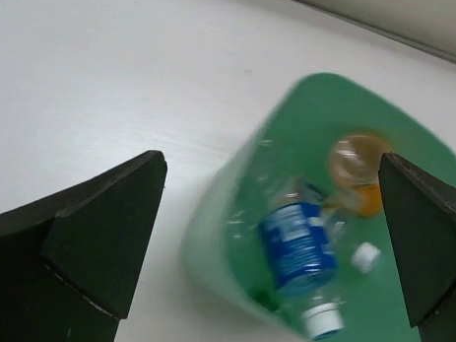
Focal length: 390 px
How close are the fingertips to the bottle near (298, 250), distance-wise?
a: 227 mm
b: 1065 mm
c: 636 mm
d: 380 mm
a
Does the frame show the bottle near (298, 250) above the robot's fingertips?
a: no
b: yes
a
